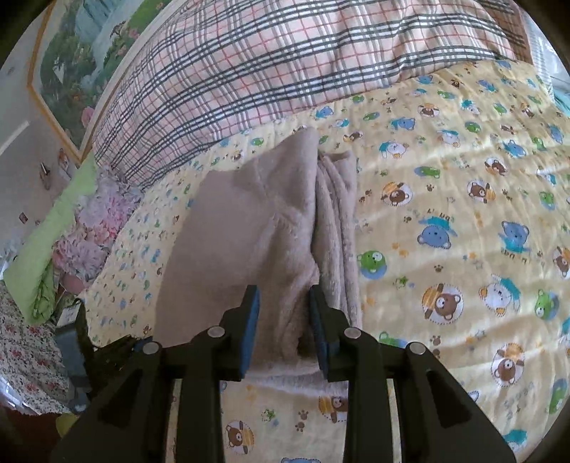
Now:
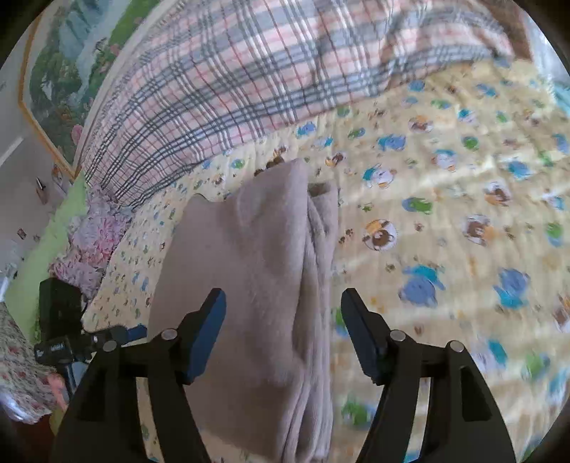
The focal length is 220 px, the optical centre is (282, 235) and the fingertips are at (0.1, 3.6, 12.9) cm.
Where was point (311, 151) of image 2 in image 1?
[329, 131]
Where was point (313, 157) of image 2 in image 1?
[331, 135]
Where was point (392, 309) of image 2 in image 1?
[412, 252]
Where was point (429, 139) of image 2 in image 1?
[436, 122]
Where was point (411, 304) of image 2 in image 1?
[429, 247]
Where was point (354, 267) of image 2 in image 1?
[374, 220]
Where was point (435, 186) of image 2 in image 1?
[442, 158]
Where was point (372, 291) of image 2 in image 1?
[392, 239]
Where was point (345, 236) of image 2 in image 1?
[365, 196]
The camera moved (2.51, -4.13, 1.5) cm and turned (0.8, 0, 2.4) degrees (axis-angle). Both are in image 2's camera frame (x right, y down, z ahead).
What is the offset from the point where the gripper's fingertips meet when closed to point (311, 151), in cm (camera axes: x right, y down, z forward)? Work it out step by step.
Same point in image 1: (329, 131)
Lens distortion: too large to triangulate
Depth by eye ~ 29.7 cm
Right of the camera ~ 4.1 cm
Down from the camera ~ -12.0 cm
Offset = (right, down, depth) - fingertips = (4.1, -12.0, 29.7) - (0.1, 3.6, 12.9) = (4.0, -15.6, 16.8) cm
Between the fingers? no
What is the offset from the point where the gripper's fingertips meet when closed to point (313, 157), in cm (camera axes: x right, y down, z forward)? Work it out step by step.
Same point in image 1: (331, 135)
Lens distortion: too large to triangulate
Depth by eye ~ 28.7 cm
Right of the camera ~ 4.3 cm
Down from the camera ~ -10.7 cm
Offset = (right, down, depth) - fingertips = (4.3, -10.7, 28.7) - (0.1, 3.6, 12.9) = (4.2, -14.3, 15.8) cm
Between the fingers? no
